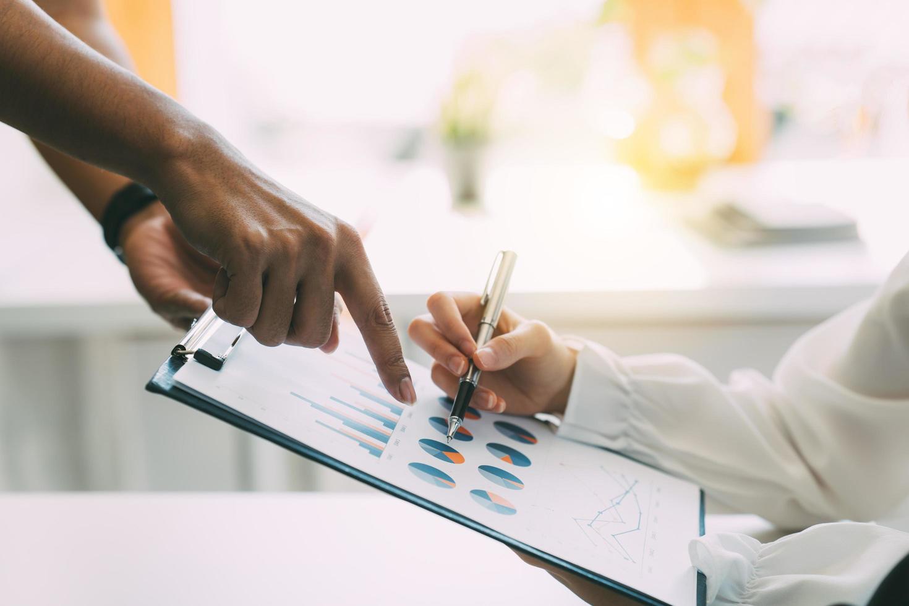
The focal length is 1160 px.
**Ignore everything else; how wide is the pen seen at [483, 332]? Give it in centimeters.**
From the image, the width of the pen seen at [483, 332] is estimated at 1.1 cm.

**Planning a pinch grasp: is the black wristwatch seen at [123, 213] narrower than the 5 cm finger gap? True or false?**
True

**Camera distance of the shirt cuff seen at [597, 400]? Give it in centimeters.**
Relative to the camera, the shirt cuff seen at [597, 400] sits at a depth of 78.8 cm.

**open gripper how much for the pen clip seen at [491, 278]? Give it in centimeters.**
The real width of the pen clip seen at [491, 278] is roughly 0.4 cm.

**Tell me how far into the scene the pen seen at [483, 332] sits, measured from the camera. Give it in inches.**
In camera coordinates, the pen seen at [483, 332] has a depth of 30.4 in.

